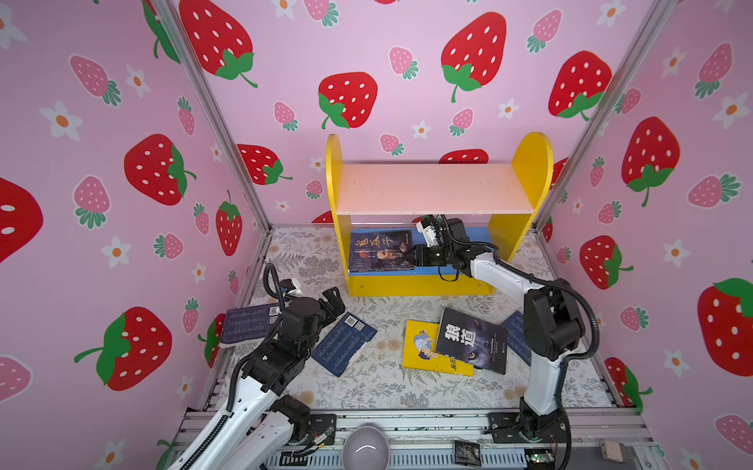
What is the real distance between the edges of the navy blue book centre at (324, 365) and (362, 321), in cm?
17.6
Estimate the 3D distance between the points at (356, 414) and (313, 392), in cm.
13.8
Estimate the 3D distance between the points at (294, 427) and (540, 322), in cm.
56.7
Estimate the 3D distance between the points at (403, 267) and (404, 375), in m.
0.323
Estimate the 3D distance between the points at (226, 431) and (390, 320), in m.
0.582
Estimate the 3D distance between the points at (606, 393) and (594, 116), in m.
0.849
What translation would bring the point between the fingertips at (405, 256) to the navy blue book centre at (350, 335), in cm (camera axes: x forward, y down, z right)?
-0.9, 25.2, -17.7
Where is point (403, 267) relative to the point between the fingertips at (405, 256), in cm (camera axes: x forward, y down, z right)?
-2.7, 3.3, -0.8
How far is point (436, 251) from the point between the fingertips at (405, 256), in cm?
13.4
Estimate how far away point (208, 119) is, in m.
0.885
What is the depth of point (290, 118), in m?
0.928
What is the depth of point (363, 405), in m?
0.796
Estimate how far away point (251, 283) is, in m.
1.097
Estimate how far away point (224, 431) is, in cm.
44.2
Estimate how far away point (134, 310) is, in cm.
61.9
